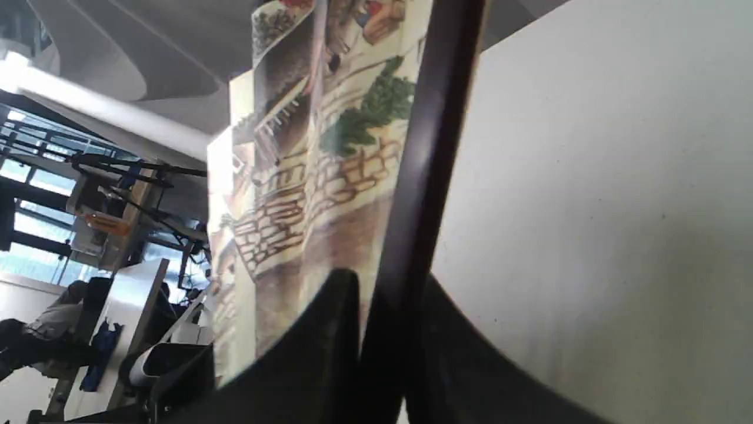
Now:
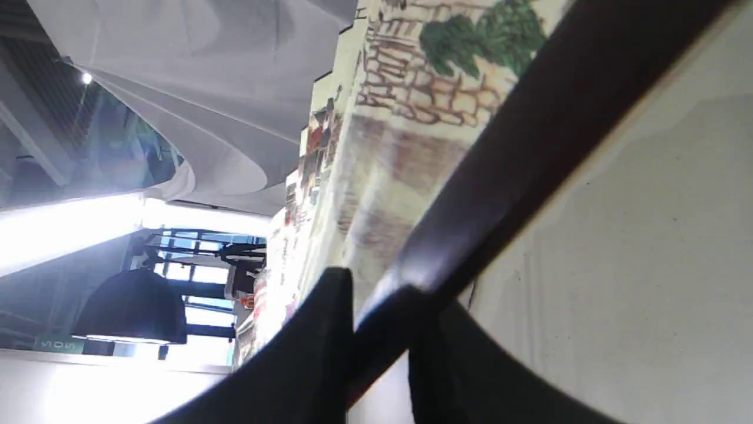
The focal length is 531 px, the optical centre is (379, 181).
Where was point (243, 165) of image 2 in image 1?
[122, 66]
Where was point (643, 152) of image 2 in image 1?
[635, 140]
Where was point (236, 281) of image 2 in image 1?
[83, 194]
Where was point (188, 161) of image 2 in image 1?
[56, 44]
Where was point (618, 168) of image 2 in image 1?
[599, 151]
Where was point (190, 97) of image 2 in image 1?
out of view
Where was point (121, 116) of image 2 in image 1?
out of view
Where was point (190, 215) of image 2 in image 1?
[63, 88]
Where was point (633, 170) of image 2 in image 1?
[618, 157]
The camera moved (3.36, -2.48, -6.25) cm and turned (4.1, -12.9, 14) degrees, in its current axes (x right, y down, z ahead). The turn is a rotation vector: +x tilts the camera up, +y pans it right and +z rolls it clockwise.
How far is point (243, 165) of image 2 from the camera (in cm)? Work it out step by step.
In image 1: (122, 66)
Lens distortion: small
Without the rotation = (122, 66) rotated by (-4.1, 12.9, -14) degrees = (244, 158)
Disparity in y = 158 − 165 = -7 px, too small to triangulate
Depth by eye ≈ 245.3 cm
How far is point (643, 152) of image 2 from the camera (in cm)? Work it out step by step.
In image 1: (635, 140)
Lens distortion: small
Without the rotation = (635, 140) rotated by (-4.1, 12.9, -14) degrees = (783, 90)
Disparity in x = 783 − 643 = 140 px
Pixels from centre = 783 − 379 = 404 px
Depth = (focal length × move right − pixels from centre × move ahead) ÷ disparity = (531 × 3.36 − 404 × (-6.25)) ÷ 140 = (1784.16 − (-2525)) ÷ 140 = 4309.16 ÷ 140 = 30.8 cm
